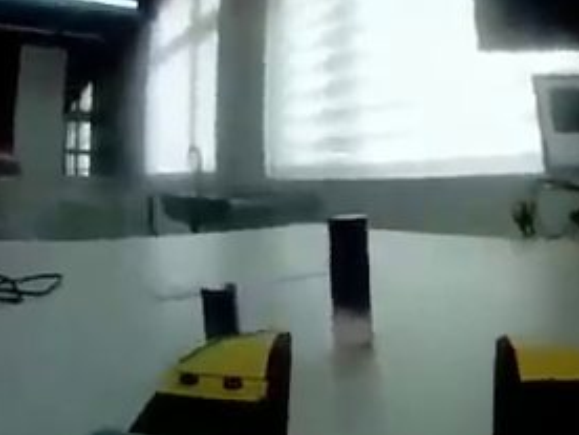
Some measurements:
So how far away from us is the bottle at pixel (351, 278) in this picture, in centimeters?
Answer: 38.8 cm
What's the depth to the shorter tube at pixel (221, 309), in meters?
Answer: 0.319 m
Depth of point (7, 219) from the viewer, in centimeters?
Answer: 116.0 cm
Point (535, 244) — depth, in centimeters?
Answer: 84.1 cm
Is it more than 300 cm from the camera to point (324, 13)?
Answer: no
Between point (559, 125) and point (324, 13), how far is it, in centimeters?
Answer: 146.9 cm
